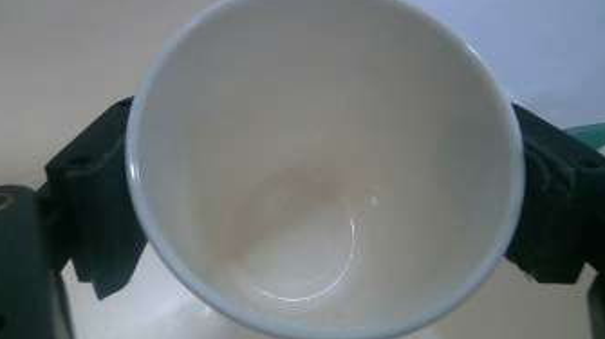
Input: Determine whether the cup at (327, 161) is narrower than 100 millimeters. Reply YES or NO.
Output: YES
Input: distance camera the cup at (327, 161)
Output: 5.4 inches
